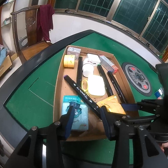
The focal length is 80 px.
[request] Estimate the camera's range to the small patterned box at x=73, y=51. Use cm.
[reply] approx. 26.0 cm
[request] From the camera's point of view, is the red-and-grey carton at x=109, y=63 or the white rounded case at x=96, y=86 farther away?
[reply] the red-and-grey carton
